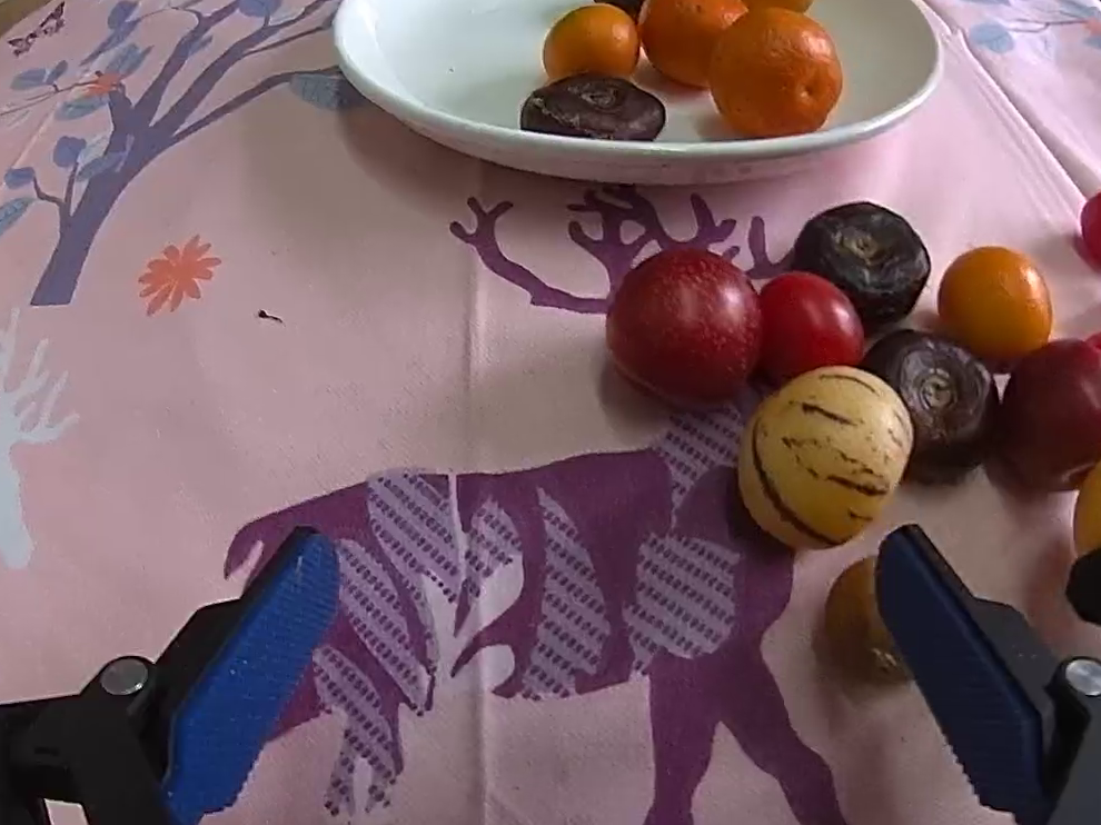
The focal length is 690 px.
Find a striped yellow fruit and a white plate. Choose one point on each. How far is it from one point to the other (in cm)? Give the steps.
Striped yellow fruit: pixel (827, 446), depth ≈ 13.1 cm
White plate: pixel (445, 29), depth ≈ 28.1 cm
Offset in the image plane ≈ 20.1 cm
Depth offset = 28.1 - 13.1 = 15.0 cm
Distance = √(offset in the image plane² + depth offset²) = √(20.1² + 15.0²) = 25.1 cm
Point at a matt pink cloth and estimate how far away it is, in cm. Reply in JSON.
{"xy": [160, 300], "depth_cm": 19.4}
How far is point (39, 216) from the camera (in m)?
0.221
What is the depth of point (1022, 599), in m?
0.141
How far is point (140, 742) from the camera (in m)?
0.055
